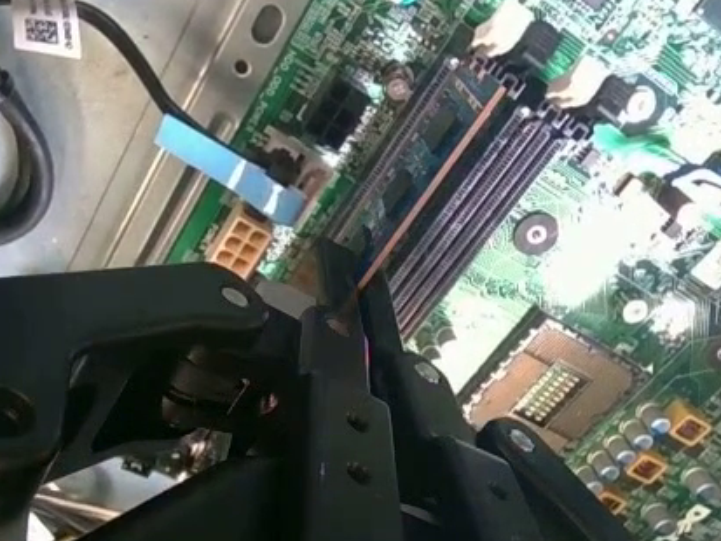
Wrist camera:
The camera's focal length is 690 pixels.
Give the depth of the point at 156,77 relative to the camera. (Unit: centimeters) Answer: roughly 15.3 cm
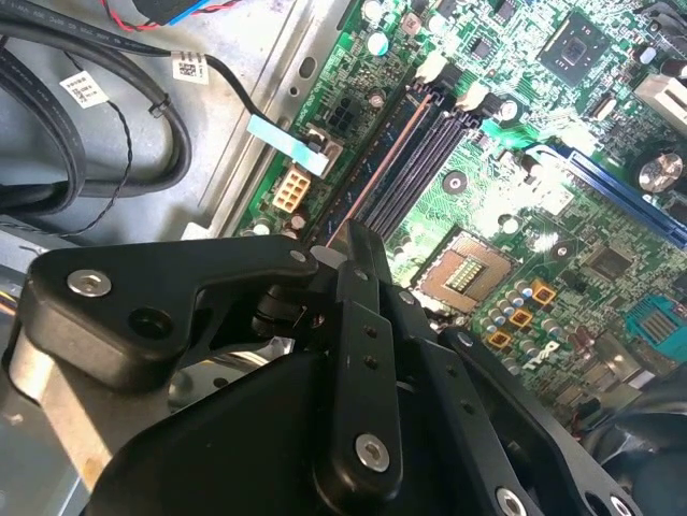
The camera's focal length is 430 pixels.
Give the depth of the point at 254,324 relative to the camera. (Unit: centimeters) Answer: roughly 10.6 cm
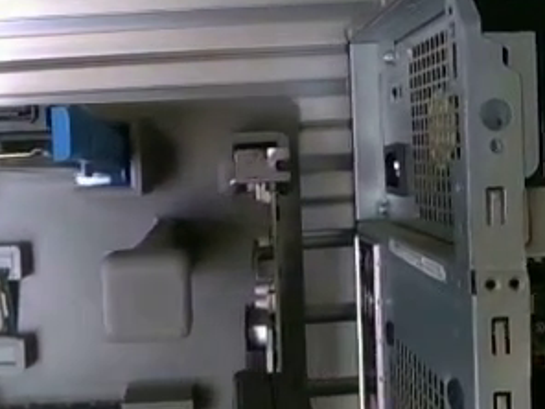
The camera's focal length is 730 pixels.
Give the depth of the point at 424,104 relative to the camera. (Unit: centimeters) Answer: roughly 30.2 cm
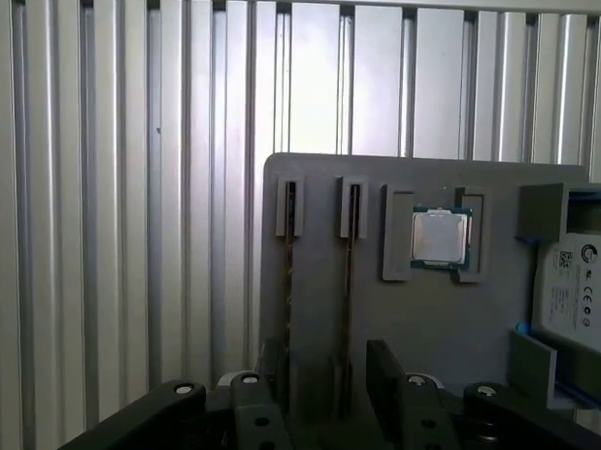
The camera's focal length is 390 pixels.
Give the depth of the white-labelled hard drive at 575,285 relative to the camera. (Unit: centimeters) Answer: roughly 20.6 cm
